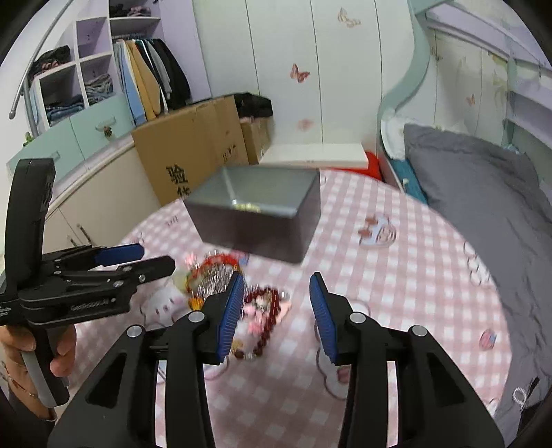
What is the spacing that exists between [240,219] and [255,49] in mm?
1339

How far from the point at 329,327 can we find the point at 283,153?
1.286 m

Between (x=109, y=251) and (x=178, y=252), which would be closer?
(x=109, y=251)

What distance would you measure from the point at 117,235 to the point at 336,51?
154.3cm

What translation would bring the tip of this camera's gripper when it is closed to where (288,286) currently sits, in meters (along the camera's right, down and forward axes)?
(0.013, 0.025, 0.077)

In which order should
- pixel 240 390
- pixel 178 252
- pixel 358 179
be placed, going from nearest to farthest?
1. pixel 240 390
2. pixel 178 252
3. pixel 358 179

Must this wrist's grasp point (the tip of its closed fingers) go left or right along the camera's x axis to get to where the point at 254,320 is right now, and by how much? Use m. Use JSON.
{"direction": "left", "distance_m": 0.020}

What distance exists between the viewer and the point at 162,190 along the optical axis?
0.986 metres

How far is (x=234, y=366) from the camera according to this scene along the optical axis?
148 mm

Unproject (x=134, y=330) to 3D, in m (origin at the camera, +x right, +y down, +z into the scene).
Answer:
(-0.055, 0.041, 0.062)

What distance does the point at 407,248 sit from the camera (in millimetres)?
214

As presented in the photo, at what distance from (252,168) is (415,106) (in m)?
1.333

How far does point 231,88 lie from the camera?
119.7 centimetres

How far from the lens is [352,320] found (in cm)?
7.3

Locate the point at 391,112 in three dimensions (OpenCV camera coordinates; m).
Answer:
(0.718, -0.689, 1.041)

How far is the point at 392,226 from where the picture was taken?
0.246 meters

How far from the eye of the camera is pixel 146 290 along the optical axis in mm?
220

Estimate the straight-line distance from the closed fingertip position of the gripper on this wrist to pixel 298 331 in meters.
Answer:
0.070

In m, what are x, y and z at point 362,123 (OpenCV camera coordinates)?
(0.561, -0.651, 1.183)

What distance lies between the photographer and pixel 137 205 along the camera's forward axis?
92.1cm

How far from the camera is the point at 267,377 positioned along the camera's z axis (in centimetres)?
13.9

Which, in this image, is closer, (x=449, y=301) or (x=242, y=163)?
(x=449, y=301)

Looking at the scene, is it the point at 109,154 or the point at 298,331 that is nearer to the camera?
the point at 298,331

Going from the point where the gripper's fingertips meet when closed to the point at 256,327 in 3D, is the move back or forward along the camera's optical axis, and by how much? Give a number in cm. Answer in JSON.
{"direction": "forward", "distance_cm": 4.4}

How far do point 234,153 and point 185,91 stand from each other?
672mm

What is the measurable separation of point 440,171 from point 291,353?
0.929 meters

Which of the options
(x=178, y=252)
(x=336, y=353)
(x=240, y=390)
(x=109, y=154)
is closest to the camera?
(x=336, y=353)
